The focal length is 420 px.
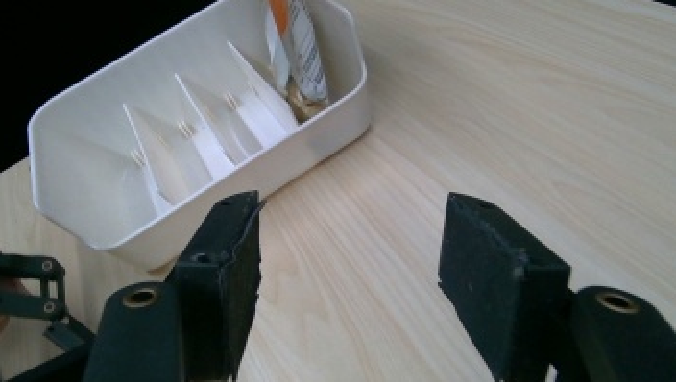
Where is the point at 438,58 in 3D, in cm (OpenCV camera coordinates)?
(8.7, -11.5, 36.7)

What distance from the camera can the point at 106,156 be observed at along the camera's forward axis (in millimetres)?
361

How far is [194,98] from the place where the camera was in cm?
36.5

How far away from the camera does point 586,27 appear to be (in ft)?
1.123

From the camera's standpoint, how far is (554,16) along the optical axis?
1.185 ft

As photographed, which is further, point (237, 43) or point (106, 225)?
point (237, 43)

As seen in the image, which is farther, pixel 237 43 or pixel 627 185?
pixel 237 43

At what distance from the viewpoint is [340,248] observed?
27.7cm

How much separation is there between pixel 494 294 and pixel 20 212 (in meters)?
0.471

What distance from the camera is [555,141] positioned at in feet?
0.934

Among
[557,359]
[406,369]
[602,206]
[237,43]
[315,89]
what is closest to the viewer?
[557,359]

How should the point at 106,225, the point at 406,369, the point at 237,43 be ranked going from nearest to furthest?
1. the point at 406,369
2. the point at 106,225
3. the point at 237,43

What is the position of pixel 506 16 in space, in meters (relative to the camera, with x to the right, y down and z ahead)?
(0.147, -0.154, 0.377)

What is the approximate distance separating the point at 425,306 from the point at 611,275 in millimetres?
96

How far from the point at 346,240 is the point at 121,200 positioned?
210 mm

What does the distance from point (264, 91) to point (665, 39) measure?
0.987 ft

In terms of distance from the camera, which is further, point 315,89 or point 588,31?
point 588,31

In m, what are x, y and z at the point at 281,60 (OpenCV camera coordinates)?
(-0.041, -0.095, 0.301)

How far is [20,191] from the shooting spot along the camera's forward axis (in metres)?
0.418

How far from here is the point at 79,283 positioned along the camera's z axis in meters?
0.319

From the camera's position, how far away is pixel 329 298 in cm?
25.8

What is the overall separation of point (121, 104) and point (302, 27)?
17.2 cm

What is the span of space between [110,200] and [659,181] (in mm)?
391
